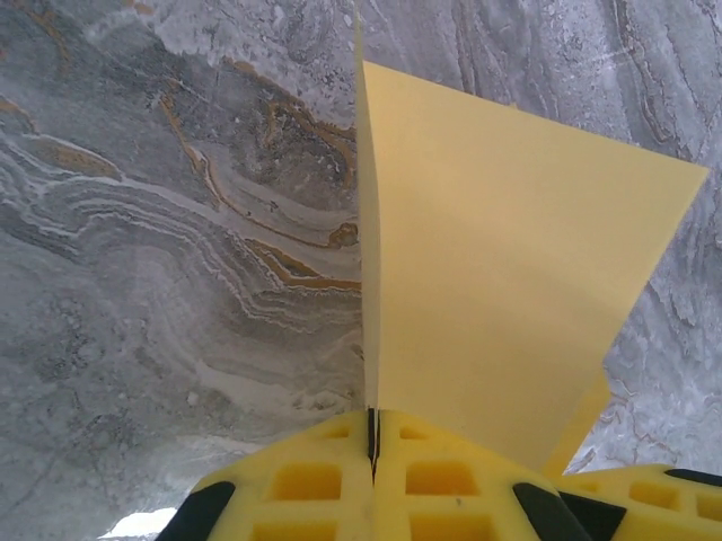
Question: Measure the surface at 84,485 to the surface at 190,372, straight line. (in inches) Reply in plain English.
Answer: Somewhere around 1.2 inches.

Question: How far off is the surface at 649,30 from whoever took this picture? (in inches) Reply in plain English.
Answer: Roughly 8.7 inches from the viewpoint.

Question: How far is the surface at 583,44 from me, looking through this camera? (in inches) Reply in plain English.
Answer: Approximately 7.5 inches.

